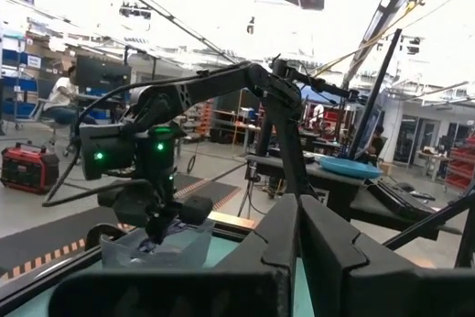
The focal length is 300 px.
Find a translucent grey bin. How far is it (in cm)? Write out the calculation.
Pixel: (182, 251)
Edges: (101, 257), (209, 242)
Apparent size = √((209 - 101)² + (257 - 242)²) = 109 px
Physical size ≈ 21.1 cm
Distance = focal length × physical size / apparent size = 300 × 21.1 / 109 = 58.1 cm
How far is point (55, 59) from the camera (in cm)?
525.0
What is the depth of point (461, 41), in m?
4.554
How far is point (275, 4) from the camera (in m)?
4.943
